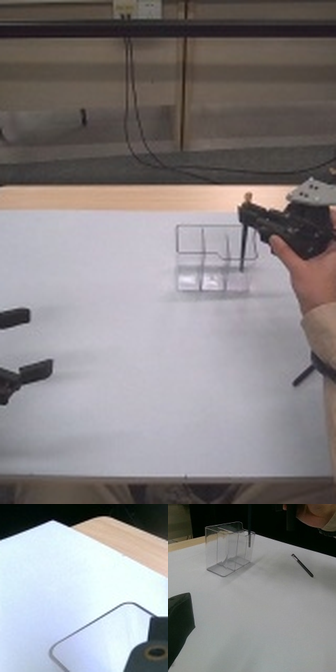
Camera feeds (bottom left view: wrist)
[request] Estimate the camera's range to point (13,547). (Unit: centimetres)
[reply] It's roughly 55.0 cm from the lens.
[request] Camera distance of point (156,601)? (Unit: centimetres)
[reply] About 37.3 cm.
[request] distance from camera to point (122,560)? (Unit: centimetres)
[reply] Somewhere near 46.1 cm.
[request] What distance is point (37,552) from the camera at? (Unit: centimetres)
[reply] Depth: 52.4 cm.
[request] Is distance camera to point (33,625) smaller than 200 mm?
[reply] No
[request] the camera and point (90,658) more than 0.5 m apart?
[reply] No
